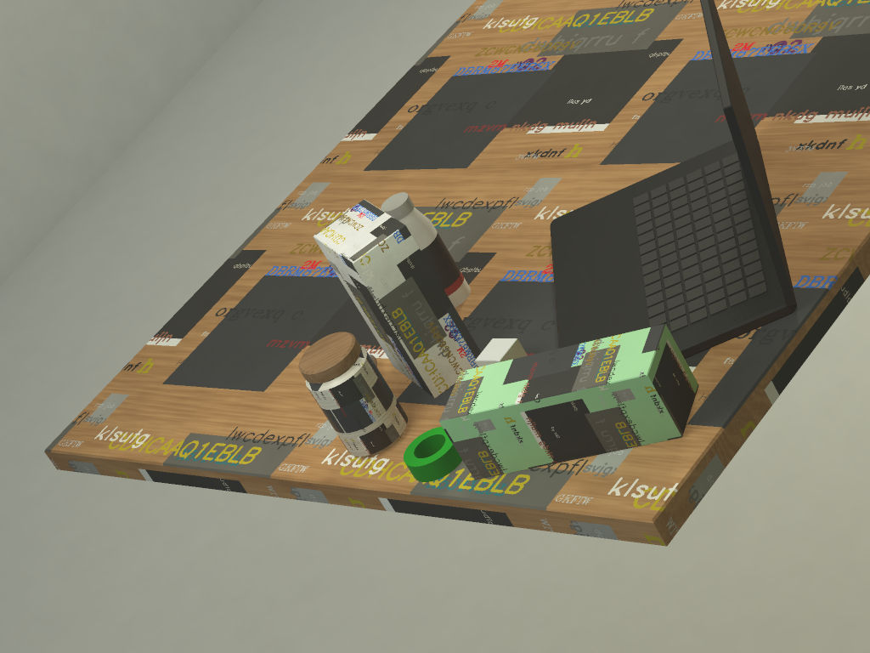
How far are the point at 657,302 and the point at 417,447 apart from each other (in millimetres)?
254

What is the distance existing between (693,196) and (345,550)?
140.0 centimetres

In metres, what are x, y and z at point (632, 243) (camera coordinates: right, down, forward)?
(0.188, -0.079, 2.332)

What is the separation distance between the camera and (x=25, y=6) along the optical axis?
16.839 feet

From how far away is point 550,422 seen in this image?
2086 mm

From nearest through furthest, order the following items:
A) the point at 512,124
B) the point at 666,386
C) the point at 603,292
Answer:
the point at 666,386, the point at 603,292, the point at 512,124

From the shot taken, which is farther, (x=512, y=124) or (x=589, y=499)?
(x=512, y=124)

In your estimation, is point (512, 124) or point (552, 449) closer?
point (552, 449)

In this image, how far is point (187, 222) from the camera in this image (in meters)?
4.85

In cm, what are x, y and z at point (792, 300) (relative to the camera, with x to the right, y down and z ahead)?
(30.9, -2.2, 211.6)

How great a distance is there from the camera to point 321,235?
2.30 m

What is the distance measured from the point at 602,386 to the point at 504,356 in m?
0.21

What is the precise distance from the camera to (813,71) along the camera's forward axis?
2.46 metres

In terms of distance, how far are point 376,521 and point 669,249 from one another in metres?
1.43

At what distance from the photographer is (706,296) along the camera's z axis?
2.19 metres

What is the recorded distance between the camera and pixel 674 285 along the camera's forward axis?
2234mm

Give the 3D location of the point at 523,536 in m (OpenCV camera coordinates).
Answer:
(0.124, 0.293, 3.420)

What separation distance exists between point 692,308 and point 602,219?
23.8 cm

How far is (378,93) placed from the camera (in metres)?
4.90

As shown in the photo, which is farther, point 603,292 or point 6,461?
point 6,461

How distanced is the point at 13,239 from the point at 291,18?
85.0cm

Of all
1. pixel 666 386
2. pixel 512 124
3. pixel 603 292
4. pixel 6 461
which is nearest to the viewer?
pixel 666 386

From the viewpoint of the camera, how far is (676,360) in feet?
6.81
